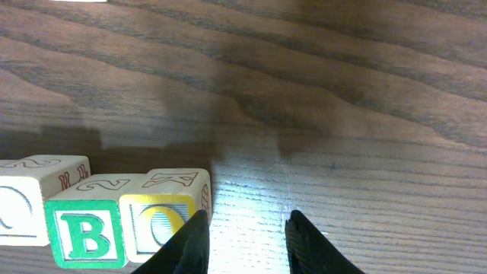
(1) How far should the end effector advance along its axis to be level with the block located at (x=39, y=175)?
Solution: 9 mm
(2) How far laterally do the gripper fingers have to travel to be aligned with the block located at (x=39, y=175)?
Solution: Left 80 mm
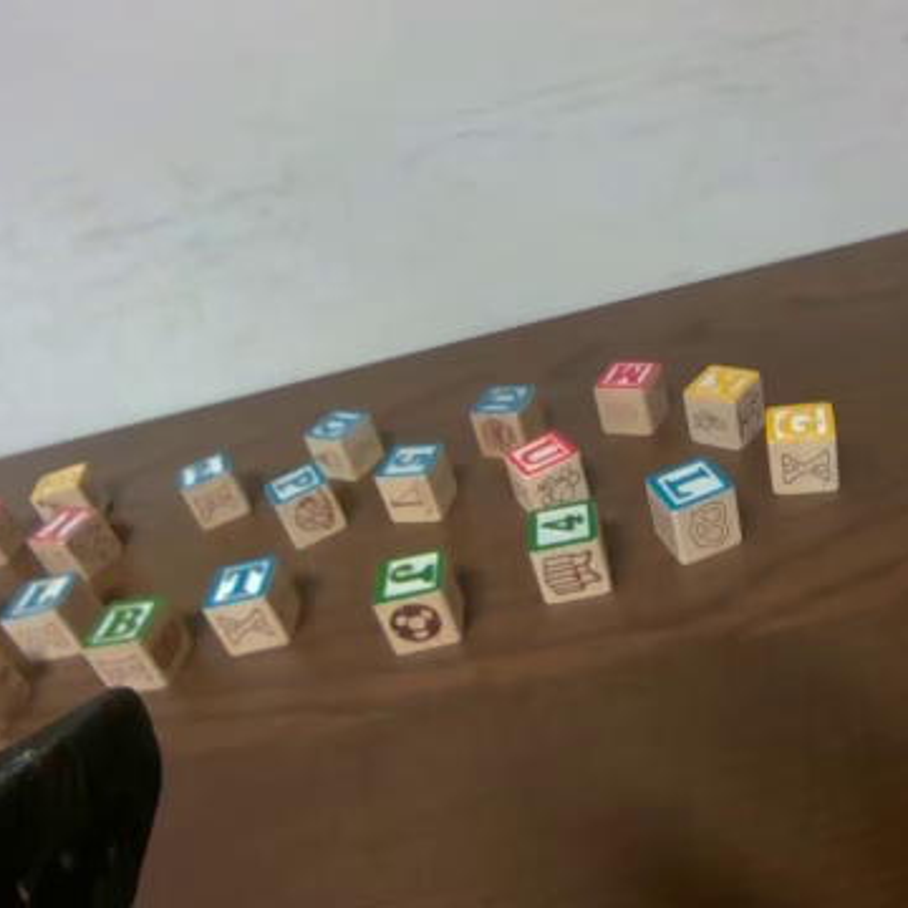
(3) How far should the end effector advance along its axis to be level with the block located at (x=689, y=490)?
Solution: 240 mm
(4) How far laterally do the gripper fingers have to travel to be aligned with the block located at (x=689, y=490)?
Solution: Right 58 mm
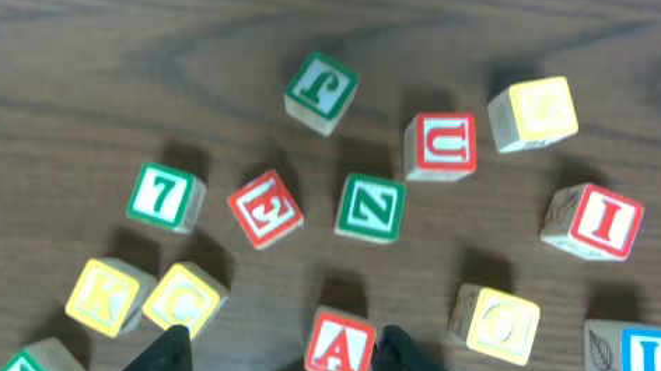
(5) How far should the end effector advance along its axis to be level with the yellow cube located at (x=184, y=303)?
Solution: 108 mm
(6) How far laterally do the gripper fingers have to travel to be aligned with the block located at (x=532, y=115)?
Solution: Right 130 mm
